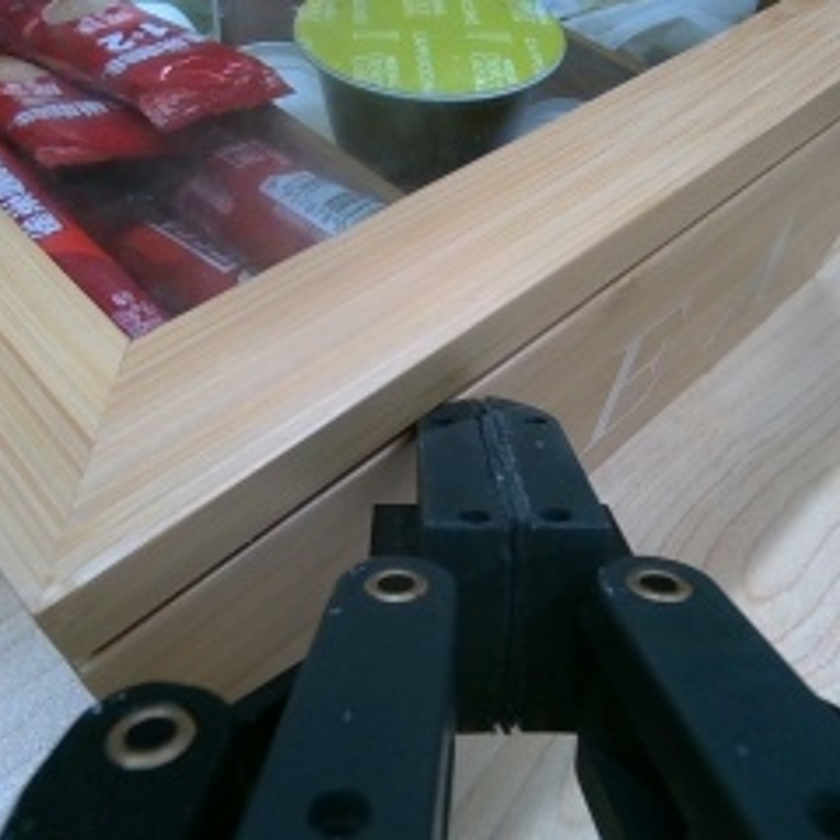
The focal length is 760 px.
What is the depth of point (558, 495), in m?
0.078
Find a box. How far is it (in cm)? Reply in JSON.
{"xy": [166, 463], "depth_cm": 7.7}
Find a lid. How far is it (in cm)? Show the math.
Location: (407, 47)
Endpoints: (306, 50), (561, 50)
Size in the image = 561 - 306 = 255 px
Physical size ~ 4.9 cm
Distance from the camera = focal length * physical size / size in the image = 760 * 4.9 / 255 = 14.6 cm
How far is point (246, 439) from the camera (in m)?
0.080
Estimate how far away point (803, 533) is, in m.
0.180
